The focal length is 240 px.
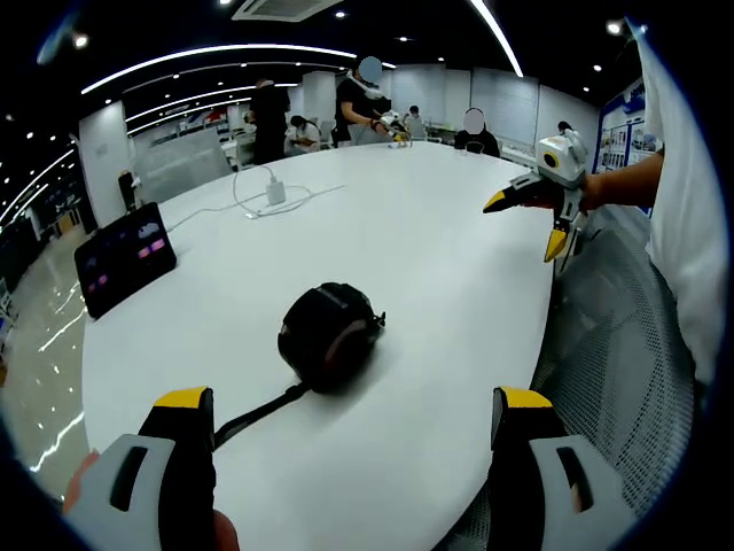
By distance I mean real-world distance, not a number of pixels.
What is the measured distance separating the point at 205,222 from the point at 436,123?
6.349 meters

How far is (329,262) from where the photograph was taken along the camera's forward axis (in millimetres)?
373

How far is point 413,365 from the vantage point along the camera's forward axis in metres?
0.233

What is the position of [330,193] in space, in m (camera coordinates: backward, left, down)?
(-0.634, 0.081, -0.233)

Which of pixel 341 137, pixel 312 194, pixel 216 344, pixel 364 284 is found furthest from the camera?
pixel 341 137

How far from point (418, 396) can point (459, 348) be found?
7.6 cm

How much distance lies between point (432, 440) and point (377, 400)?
0.212ft

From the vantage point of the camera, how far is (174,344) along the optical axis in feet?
0.781

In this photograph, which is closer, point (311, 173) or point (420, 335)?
point (420, 335)

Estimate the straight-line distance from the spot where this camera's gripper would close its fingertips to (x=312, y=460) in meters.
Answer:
0.111

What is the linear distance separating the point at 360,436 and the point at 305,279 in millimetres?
227

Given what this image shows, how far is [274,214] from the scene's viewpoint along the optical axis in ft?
1.739

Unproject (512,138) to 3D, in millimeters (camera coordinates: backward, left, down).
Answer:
(-4003, -3409, -3150)

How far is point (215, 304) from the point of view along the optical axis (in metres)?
0.298

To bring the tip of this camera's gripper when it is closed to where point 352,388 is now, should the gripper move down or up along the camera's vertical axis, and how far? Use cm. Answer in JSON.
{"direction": "down", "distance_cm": 4.6}

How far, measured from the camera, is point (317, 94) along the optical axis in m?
4.935

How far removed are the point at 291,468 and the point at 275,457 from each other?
1.7cm

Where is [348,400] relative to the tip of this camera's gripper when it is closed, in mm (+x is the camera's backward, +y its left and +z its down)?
(-90, 15, 54)

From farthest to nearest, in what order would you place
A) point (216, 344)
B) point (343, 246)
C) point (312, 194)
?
point (312, 194) > point (343, 246) > point (216, 344)

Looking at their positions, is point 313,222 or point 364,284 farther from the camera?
point 313,222

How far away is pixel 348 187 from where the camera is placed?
0.674 meters

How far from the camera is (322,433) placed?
179mm

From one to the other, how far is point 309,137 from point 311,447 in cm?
378.1

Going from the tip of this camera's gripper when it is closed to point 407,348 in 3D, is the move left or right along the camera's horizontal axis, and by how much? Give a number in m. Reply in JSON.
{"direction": "right", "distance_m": 0.047}

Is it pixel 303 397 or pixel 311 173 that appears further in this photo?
pixel 311 173

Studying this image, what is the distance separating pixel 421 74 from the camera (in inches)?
176.67

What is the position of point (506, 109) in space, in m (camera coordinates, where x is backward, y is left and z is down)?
(-3.722, -3.273, -3.787)
